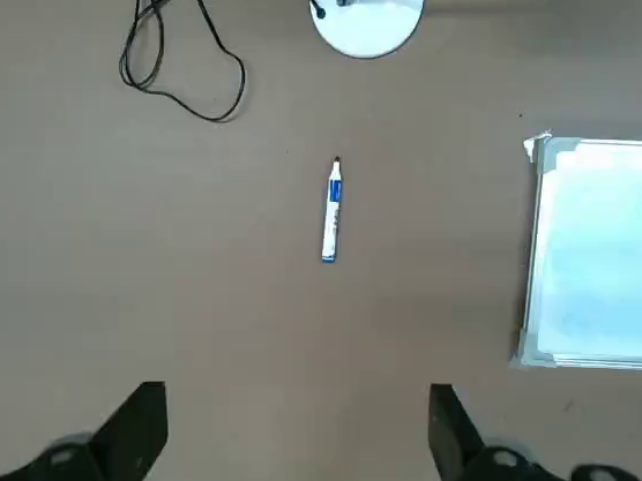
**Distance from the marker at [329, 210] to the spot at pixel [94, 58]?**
36.5 cm

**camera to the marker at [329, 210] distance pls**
58.2 cm

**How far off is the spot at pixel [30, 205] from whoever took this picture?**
60.8 cm

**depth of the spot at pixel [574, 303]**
57.5 cm

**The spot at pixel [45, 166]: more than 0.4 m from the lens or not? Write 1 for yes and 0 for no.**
1

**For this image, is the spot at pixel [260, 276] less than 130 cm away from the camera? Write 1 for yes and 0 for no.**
1

